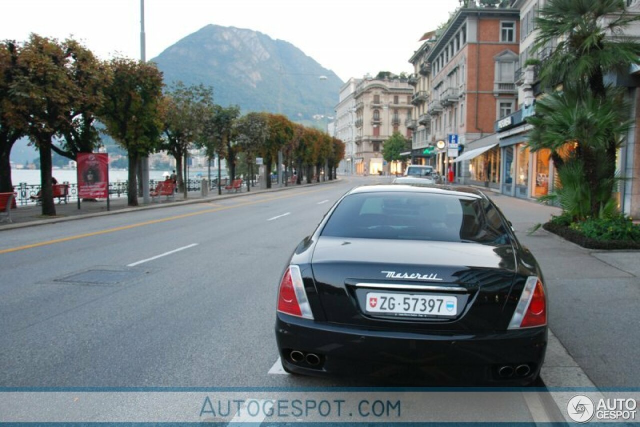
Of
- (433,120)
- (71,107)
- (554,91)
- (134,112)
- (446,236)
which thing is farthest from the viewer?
(433,120)

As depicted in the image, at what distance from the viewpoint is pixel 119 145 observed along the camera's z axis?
83.7 feet

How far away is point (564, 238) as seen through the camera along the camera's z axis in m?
11.6

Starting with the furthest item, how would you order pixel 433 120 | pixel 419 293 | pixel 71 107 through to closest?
pixel 433 120
pixel 71 107
pixel 419 293

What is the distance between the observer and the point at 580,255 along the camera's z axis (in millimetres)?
9766

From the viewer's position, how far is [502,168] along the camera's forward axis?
33219 mm

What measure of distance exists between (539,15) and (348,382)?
11882 millimetres

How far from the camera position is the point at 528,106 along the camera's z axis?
942 inches

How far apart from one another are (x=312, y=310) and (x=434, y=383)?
47.5 inches

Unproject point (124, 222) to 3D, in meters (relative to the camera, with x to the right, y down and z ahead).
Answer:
(-6.31, 0.29, 17.39)

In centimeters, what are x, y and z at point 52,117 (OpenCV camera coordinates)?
(-905, -323, 1819)

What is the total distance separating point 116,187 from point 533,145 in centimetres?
2887

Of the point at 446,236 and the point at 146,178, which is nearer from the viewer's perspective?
the point at 446,236

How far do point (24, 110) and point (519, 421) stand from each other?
704 inches

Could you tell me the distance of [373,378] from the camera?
3.91 meters

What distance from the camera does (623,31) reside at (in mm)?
14336

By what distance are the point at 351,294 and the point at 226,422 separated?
115 cm

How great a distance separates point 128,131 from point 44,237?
11.6m

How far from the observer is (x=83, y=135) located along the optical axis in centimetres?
2583

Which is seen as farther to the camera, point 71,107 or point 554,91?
point 71,107

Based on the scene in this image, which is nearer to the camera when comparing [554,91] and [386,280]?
[386,280]

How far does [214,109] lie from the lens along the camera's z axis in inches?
1432

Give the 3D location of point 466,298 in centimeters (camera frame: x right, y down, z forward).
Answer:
(92, 54, 339)
